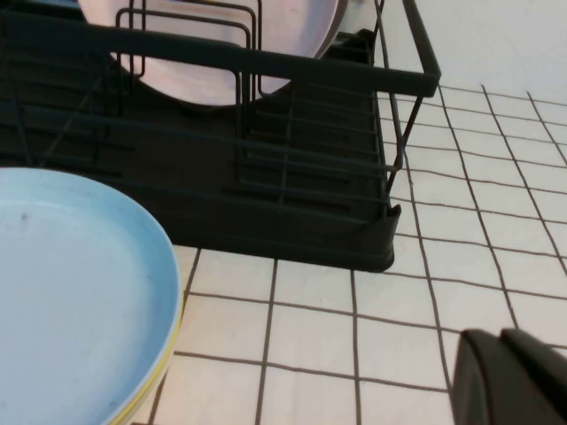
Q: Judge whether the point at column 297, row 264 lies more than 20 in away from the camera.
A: no
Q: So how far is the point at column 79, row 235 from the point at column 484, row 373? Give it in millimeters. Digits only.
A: 244
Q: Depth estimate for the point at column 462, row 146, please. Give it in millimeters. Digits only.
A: 455
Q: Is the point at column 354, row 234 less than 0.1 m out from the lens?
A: no
